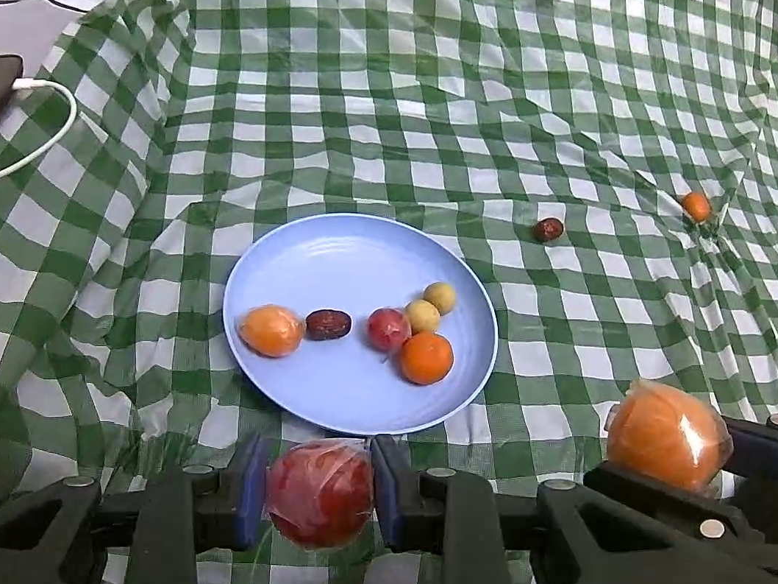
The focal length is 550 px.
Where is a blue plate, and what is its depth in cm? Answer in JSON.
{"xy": [329, 257], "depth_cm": 44.0}
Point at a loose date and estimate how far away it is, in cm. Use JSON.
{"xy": [546, 229], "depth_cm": 48.4}
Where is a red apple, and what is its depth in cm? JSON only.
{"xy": [321, 502], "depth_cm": 13.2}
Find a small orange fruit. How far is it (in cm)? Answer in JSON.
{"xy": [696, 205], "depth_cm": 53.2}
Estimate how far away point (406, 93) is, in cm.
61.4
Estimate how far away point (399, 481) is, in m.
0.109
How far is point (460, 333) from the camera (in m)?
0.404
